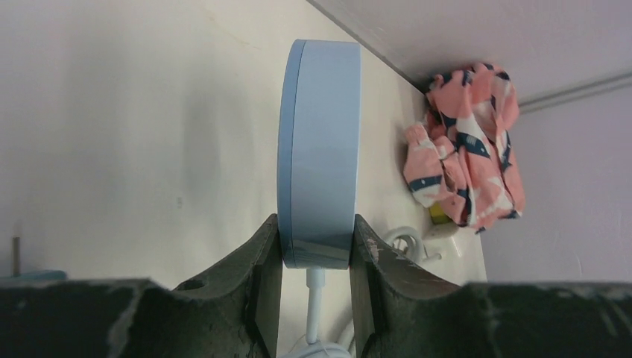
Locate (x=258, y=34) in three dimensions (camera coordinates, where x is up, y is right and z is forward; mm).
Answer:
(123, -53, 271)

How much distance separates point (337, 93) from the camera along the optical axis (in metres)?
0.107

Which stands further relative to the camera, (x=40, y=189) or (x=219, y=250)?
(x=219, y=250)

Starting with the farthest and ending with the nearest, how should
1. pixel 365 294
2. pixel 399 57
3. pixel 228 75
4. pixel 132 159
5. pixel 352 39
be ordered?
pixel 399 57 > pixel 352 39 > pixel 228 75 > pixel 132 159 > pixel 365 294

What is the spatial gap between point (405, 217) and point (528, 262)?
0.468 metres

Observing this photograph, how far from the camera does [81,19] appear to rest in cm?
16.8

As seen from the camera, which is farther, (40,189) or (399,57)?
(399,57)

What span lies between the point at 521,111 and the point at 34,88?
2.783 feet

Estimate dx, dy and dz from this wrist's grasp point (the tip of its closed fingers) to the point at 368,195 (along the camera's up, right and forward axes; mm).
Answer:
(2, 56, 216)

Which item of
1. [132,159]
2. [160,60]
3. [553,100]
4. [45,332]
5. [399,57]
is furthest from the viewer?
[553,100]

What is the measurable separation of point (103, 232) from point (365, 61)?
0.358m

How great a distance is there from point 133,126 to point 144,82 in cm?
2.9

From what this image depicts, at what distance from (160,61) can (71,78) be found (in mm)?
52

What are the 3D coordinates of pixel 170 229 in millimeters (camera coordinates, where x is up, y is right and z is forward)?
(-28, -87, 185)

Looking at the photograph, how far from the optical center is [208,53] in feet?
0.746

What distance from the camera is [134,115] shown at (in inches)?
7.11

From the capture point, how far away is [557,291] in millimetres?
34

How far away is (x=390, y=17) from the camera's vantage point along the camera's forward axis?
0.420 meters

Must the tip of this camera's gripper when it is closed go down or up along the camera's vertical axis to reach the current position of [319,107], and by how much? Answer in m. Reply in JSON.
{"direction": "up", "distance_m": 0.043}

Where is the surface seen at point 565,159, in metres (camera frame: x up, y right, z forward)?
(0.043, 0.525, 0.685)

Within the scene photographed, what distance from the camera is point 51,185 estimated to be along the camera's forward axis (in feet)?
0.480

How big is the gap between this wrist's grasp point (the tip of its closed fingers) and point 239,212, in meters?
0.094

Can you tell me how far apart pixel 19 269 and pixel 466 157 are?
1.482 ft

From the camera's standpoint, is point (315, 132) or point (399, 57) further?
point (399, 57)

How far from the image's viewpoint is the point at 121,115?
0.574ft

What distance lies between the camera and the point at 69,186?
0.151 metres

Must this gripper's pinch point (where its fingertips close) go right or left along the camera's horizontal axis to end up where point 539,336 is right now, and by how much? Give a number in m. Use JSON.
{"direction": "right", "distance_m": 0.023}
